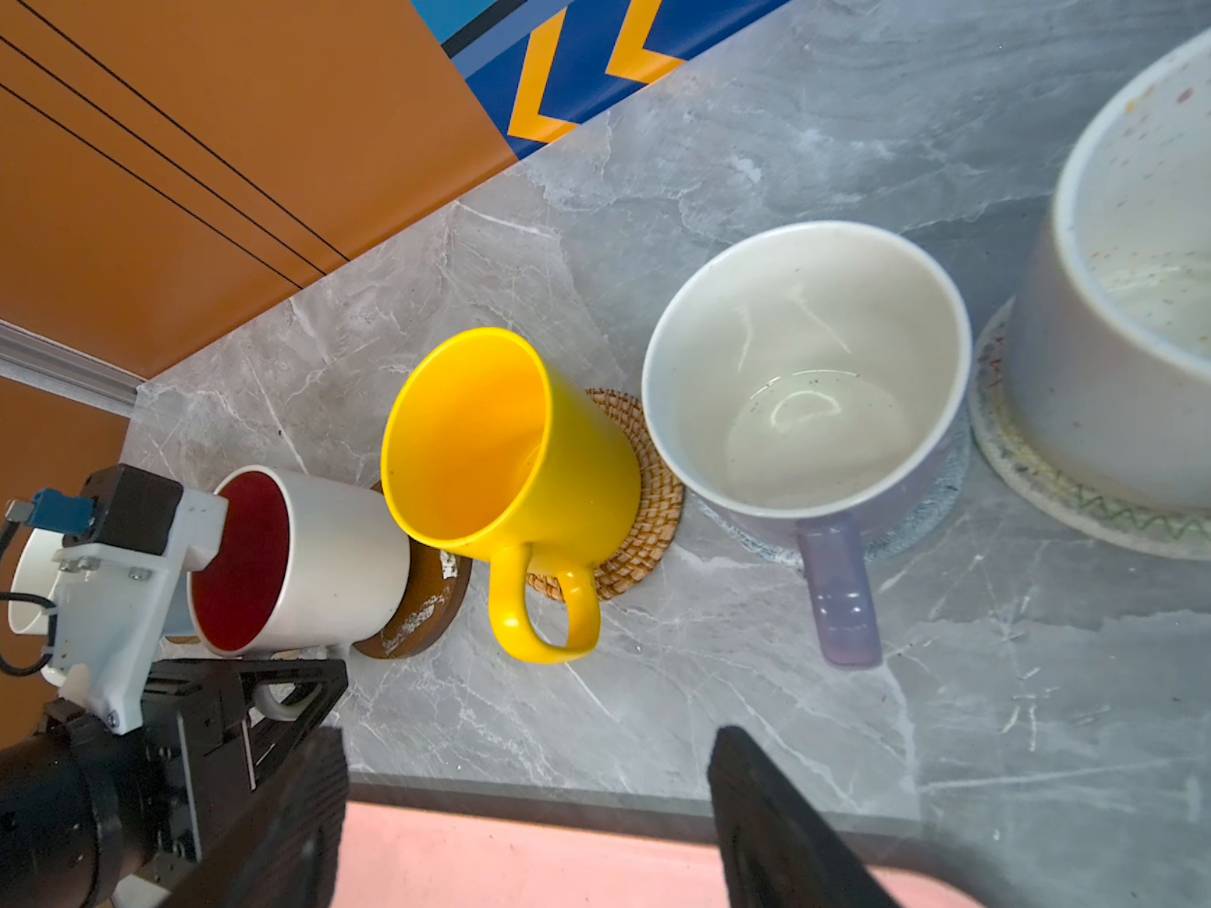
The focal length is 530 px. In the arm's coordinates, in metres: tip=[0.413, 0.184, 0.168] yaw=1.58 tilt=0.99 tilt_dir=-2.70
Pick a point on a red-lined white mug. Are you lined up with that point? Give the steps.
Red-lined white mug: pixel (300, 583)
Spot straight below the gripper: (733, 715)
Offset right in the image ≈ -0.161 m
Offset up in the image ≈ 0.051 m
Image right, in the arm's axes = (cos(yaw), sin(yaw)) = (cos(1.58), sin(1.58)) = (-0.009, 1.000)
Image up, in the arm's axes = (-sin(yaw), cos(yaw)) = (-1.000, -0.009)
Move = offset right * image right + offset up * image up = -0.161 * (-0.009, 1.000) + 0.051 * (-1.000, -0.009) = (-0.050, -0.161) m
Goal = tip + move = (0.413, 0.184) + (-0.050, -0.161) = (0.363, 0.023) m
Length of the move = sqrt((-0.050)^2 + (-0.161)^2) = 0.169 m
Lined up (within 0.02 m)? 0.169 >= 0.02, so no
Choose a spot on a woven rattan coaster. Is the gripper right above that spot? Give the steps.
Woven rattan coaster: pixel (623, 570)
Spot straight below the gripper: (733, 715)
Offset right in the image ≈ -0.040 m
Offset up in the image ≈ 0.058 m
Image right, in the arm's axes = (cos(yaw), sin(yaw)) = (cos(1.58), sin(1.58)) = (-0.009, 1.000)
Image up, in the arm's axes = (-sin(yaw), cos(yaw)) = (-1.000, -0.009)
Move = offset right * image right + offset up * image up = -0.040 * (-0.009, 1.000) + 0.058 * (-1.000, -0.009) = (-0.058, -0.041) m
Goal = tip + move = (0.413, 0.184) + (-0.058, -0.041) = (0.355, 0.143) m
Length of the move = sqrt((-0.058)^2 + (-0.041)^2) = 0.071 m
Lined up (within 0.02 m)? 0.071 >= 0.02, so no
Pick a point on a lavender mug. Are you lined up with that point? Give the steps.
Lavender mug: pixel (805, 372)
Spot straight below the gripper: (733, 715)
Offset right in the image ≈ 0.052 m
Offset up in the image ≈ 0.128 m
Image right, in the arm's axes = (cos(yaw), sin(yaw)) = (cos(1.58), sin(1.58)) = (-0.009, 1.000)
Image up, in the arm's axes = (-sin(yaw), cos(yaw)) = (-1.000, -0.009)
Move = offset right * image right + offset up * image up = 0.052 * (-0.009, 1.000) + 0.128 * (-1.000, -0.009) = (-0.128, 0.051) m
Goal = tip + move = (0.413, 0.184) + (-0.128, 0.051) = (0.285, 0.235) m
Length of the move = sqrt((-0.128)^2 + 0.051^2) = 0.138 m
Lined up (within 0.02 m)? 0.138 >= 0.02, so no
